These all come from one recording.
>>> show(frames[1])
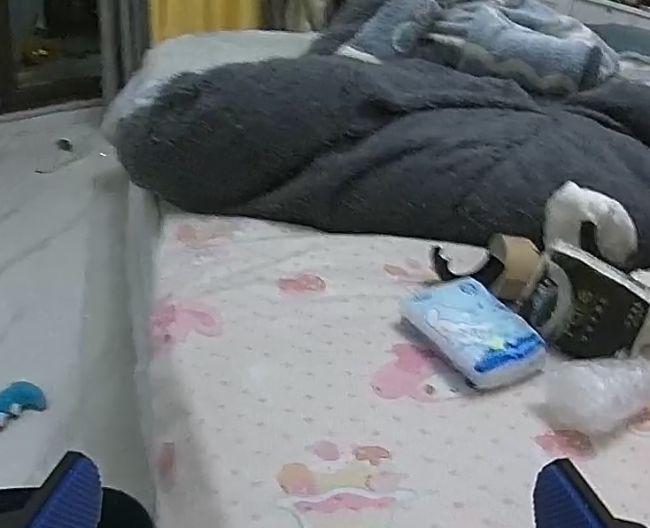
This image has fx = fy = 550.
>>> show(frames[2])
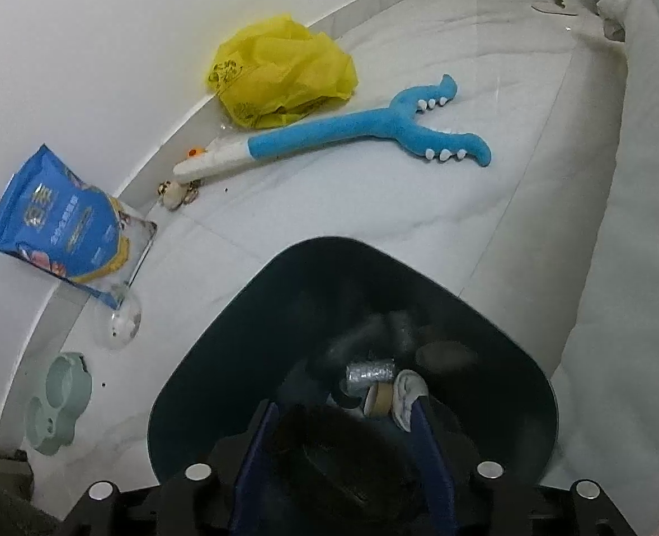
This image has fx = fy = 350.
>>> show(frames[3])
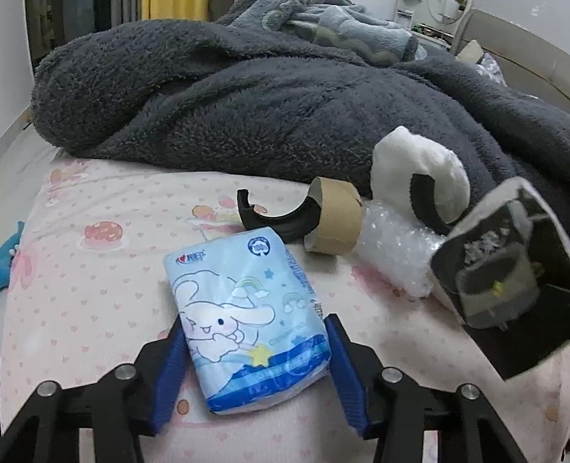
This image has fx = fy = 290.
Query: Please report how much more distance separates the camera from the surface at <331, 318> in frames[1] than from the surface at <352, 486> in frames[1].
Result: By about 0.097 m.
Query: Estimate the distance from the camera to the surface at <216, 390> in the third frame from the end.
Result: That's 0.276 m.
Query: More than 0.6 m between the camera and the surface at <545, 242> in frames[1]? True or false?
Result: false
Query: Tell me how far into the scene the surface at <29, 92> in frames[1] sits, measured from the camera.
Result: Estimated at 2.100 m.
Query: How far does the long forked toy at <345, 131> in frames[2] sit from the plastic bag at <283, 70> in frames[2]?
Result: Estimated: 0.204 m.
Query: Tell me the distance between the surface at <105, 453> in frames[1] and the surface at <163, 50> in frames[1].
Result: Close to 0.845 m.
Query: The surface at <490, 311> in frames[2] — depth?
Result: About 0.458 m from the camera.
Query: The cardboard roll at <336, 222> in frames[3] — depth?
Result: I'd estimate 0.143 m.
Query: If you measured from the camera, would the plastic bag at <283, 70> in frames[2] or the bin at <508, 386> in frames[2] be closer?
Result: The closer one is the bin.
